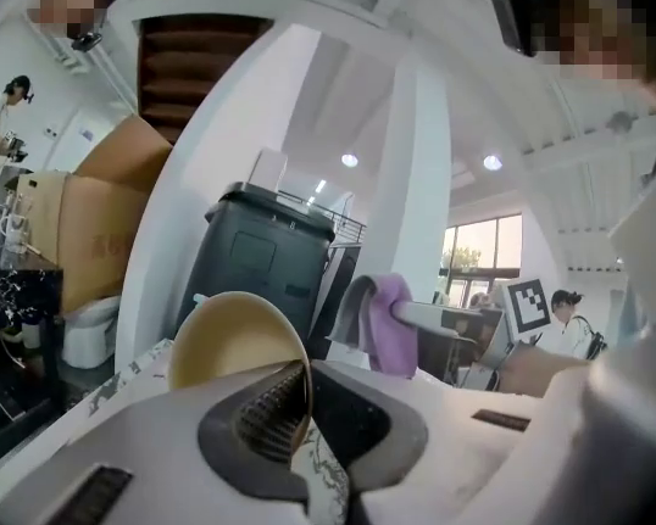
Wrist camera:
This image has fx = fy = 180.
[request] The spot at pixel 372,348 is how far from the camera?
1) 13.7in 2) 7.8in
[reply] 2) 7.8in
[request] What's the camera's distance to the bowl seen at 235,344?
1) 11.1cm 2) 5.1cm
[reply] 1) 11.1cm
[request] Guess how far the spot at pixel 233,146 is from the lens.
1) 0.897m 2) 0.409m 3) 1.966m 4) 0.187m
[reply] 1) 0.897m
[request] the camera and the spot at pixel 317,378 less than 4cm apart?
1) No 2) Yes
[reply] 1) No
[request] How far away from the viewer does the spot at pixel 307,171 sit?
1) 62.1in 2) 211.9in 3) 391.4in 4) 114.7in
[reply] 2) 211.9in
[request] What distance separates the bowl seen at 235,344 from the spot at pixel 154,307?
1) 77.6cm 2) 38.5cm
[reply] 1) 77.6cm
